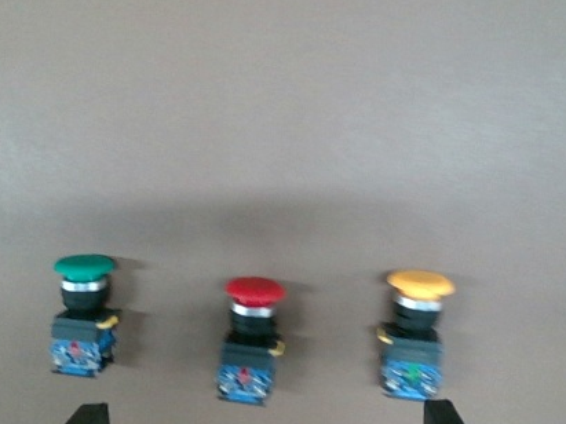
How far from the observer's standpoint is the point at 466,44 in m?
0.332

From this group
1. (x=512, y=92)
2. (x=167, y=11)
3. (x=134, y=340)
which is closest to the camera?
(x=512, y=92)

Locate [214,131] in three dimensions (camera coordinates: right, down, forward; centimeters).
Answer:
(-4.6, -5.4, 36.0)

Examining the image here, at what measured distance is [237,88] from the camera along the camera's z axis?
355 mm

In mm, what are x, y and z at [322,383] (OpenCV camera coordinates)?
(28, 118, 364)

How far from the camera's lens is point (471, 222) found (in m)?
0.341

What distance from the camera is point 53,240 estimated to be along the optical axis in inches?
15.09

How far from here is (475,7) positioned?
1.081ft

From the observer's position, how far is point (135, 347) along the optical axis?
1.249ft

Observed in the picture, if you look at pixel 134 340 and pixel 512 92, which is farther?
pixel 134 340

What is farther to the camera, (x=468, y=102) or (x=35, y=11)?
(x=35, y=11)

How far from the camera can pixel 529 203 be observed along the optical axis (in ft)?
1.099

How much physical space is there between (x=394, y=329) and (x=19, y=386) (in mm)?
276

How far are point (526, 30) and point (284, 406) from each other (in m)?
0.294

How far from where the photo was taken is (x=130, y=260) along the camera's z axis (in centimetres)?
37.6

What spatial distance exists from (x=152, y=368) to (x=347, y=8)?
0.279 m

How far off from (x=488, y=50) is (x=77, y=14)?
27.2 centimetres

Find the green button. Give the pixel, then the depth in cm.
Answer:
[84, 313], 36.2 cm
